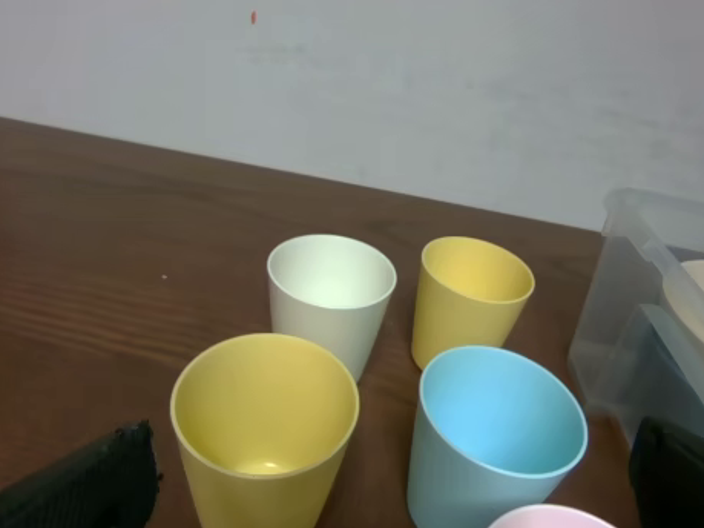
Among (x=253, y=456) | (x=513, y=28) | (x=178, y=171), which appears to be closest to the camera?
(x=253, y=456)

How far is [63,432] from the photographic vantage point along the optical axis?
0.916 feet

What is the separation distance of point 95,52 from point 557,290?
0.558 metres

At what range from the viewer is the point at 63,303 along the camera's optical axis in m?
0.368

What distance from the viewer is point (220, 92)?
57.0cm

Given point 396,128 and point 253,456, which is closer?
point 253,456

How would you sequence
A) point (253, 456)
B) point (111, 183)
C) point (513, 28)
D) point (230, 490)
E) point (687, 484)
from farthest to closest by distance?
point (111, 183) → point (513, 28) → point (253, 456) → point (230, 490) → point (687, 484)

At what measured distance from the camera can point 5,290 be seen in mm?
371

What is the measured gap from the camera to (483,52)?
499mm

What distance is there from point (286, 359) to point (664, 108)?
48.5 centimetres

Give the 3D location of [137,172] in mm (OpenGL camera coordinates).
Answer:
(-234, 100, -561)

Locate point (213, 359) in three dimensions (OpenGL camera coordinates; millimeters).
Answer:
(-62, -44, -230)

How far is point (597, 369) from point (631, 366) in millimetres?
47

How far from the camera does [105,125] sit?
24.22 inches

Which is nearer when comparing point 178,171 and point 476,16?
point 476,16

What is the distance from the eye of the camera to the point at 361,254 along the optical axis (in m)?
0.331

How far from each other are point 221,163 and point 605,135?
0.440 m

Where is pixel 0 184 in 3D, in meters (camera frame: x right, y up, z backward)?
(-0.336, 0.076, -0.497)

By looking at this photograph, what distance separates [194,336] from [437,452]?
20.7 centimetres

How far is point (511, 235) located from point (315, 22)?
1.011 feet

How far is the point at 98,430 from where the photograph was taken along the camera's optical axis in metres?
0.283

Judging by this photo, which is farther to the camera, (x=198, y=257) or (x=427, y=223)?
(x=427, y=223)

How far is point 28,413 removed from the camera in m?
0.287
